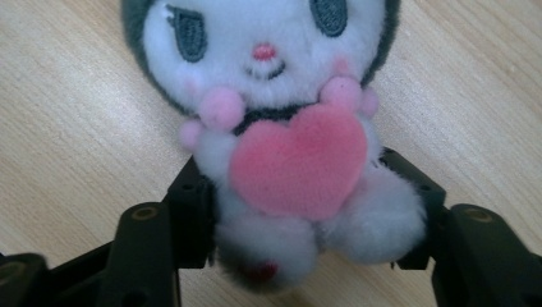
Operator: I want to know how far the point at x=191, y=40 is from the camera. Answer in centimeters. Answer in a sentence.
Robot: The point at x=191, y=40 lies at roughly 6.0 centimeters from the camera.
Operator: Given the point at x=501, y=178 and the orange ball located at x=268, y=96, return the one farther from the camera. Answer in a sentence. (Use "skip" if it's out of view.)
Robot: skip
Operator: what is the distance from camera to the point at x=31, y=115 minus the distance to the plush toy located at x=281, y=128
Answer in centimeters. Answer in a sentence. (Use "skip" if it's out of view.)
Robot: The point at x=31, y=115 is more remote from the camera than the plush toy located at x=281, y=128 by 4.9 centimeters.
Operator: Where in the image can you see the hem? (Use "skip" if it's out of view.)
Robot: skip
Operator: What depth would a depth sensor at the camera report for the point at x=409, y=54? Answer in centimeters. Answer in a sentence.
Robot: From the viewpoint of this photo, the point at x=409, y=54 is 10.6 centimeters away.
